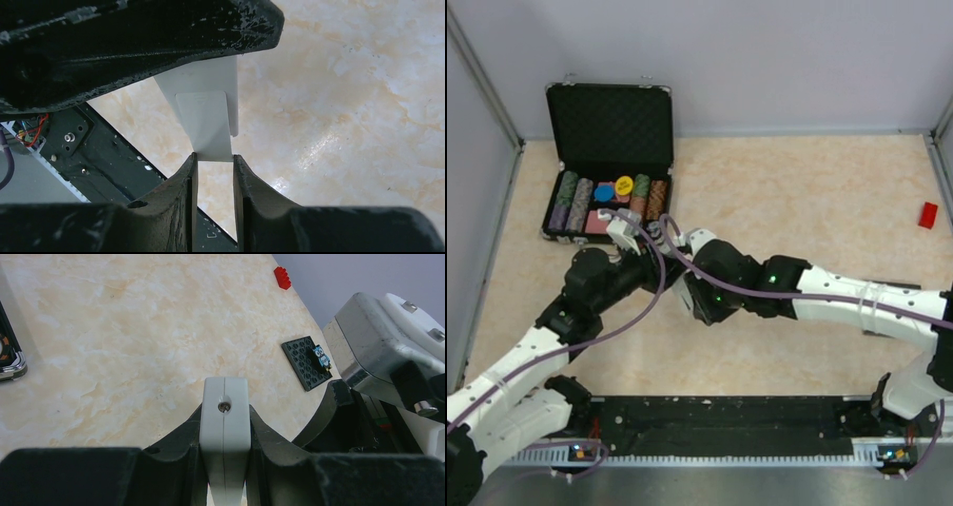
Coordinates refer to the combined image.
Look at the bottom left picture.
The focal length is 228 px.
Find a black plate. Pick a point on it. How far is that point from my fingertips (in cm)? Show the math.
Where the fingertips would meet: pixel (226, 409), depth ≈ 14.9 cm
Black plate: pixel (303, 361), depth ≈ 55.3 cm
Forward = object depth - fingertip depth = 55.3 - 14.9 = 40.4 cm
Right of the fingertips ≈ 18.9 cm
Down from the fingertips ≈ -6.4 cm
Straight-line distance = √(forward² + right² + down²) = √(40.4² + 18.9² + (-6.4)²) = 45.1 cm
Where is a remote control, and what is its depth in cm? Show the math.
Position in the image: (224, 432)
Opposite edges: (199, 441), (250, 441)
Span in pixels = 250 - 199 = 51 px
Real span ≈ 2.0 cm
Depth = focal length × real span / span in pixels = 228 × 2.0 / 51 = 8.9 cm
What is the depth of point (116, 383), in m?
0.303
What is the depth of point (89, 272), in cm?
34.5
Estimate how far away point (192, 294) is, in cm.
44.8
